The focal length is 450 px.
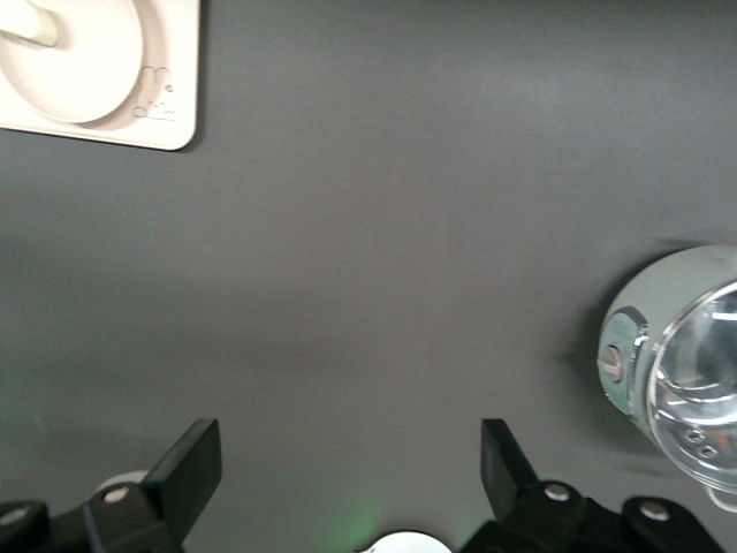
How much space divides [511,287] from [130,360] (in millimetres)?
550

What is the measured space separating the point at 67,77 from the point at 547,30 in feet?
1.944

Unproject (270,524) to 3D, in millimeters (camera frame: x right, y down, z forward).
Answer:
(-160, 387, 695)

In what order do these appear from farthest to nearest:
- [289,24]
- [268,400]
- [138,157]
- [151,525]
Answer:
[268,400] → [138,157] → [289,24] → [151,525]

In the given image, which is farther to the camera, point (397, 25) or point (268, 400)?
point (268, 400)

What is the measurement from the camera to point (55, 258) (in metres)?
0.626

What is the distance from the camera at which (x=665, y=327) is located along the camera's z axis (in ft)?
1.443

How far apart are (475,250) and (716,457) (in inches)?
12.91

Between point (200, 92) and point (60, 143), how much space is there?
211 mm

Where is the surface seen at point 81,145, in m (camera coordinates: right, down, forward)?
(-0.385, -0.176, 0.586)

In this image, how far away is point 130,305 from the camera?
630 millimetres

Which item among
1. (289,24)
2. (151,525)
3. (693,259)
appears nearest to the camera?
(151,525)

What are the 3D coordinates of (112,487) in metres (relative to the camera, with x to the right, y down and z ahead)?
(-0.064, 0.051, 0.108)

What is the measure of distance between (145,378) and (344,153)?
1.440ft

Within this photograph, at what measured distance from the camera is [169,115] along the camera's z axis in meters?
0.563

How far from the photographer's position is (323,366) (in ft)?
2.045

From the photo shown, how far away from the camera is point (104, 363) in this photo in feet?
2.153

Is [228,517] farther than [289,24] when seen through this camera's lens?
Yes

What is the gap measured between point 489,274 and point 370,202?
0.178 metres

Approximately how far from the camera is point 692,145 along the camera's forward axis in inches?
20.12

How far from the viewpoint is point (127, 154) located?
1.911 feet

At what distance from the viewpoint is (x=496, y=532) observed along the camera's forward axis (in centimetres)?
8.6

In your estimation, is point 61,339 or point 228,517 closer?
point 61,339
